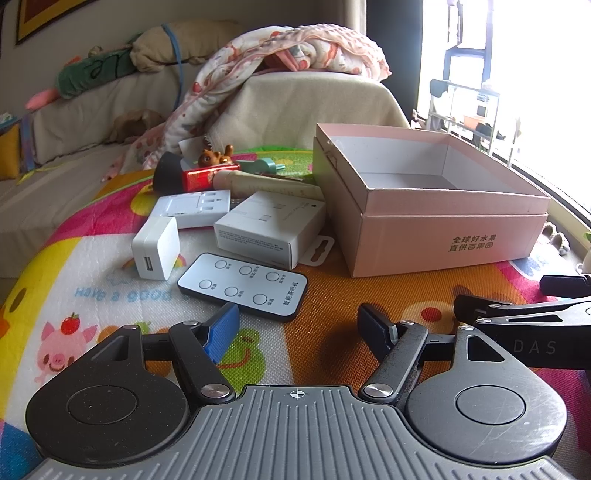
Could you estimate how far pixel [367, 68] is from the camera? -> 18.9 in
From the camera, how far is pixel [255, 23]? -> 34.0 in
Looking at this photo, what's the depth of pixel [199, 278]? -> 7.0 in
